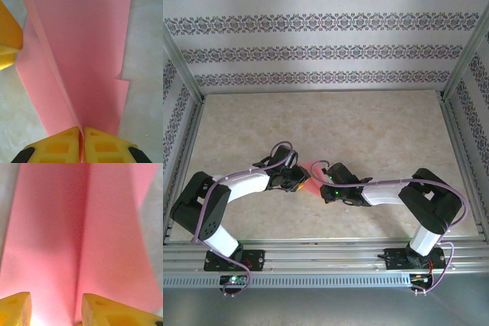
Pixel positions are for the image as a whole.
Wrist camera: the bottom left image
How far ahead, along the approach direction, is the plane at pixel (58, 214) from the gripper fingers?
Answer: 1.1 in
